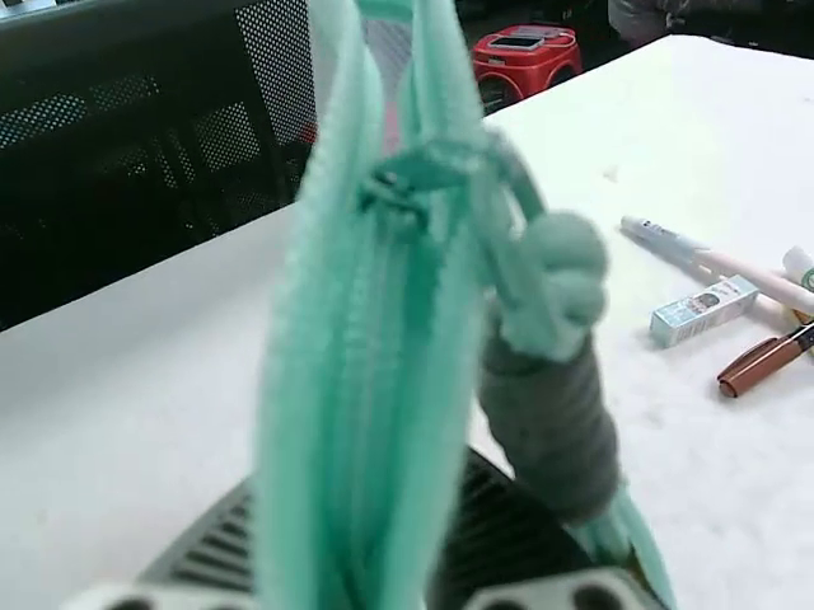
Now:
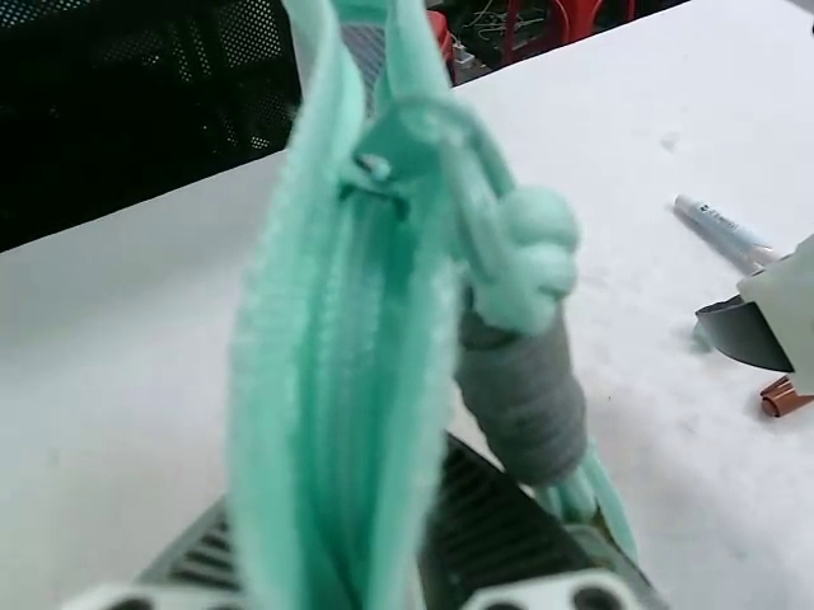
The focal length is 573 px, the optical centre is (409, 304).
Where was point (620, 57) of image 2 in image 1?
[559, 112]
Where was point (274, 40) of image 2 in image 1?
[252, 142]
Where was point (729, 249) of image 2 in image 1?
[674, 257]
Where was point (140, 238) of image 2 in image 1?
[128, 318]
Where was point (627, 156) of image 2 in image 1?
[573, 192]
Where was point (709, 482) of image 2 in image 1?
[678, 465]
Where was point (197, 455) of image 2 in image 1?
[185, 506]
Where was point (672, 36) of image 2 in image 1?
[604, 88]
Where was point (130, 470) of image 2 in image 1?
[121, 529]
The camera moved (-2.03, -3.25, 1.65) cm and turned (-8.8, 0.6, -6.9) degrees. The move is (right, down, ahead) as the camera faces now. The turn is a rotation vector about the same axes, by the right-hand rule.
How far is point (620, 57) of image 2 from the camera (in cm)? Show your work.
Same point in image 1: (559, 112)
Lens distortion: small
Corrected for the turn = (559, 112) rotated by (8.8, -0.6, 6.9) degrees = (591, 30)
Shift in x = 591 - 620 = -29 px
Pixels from centre = 591 - 409 = 182 px
Depth = (focal length * move right - pixels from centre * move ahead) / shift = (573 * (-2.03) - 182 * 1.65) / (-29) = (-1163.19 - 300.3) / (-29) = -1463.49 / (-29) = 50.5 cm
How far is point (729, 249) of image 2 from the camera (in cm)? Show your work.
Same point in image 1: (674, 257)
Lens distortion: small
Corrected for the turn = (674, 257) rotated by (8.8, -0.6, 6.9) degrees = (681, 200)
Shift in y = 200 - 249 = -49 px
Pixels from centre = 200 - 304 = -104 px
Depth = (focal length * move down - pixels from centre * move ahead) / shift = (573 * (-3.25) - (-104) * 1.65) / (-49) = (-1862.25 - (-171.6)) / (-49) = -1690.65 / (-49) = 34.5 cm
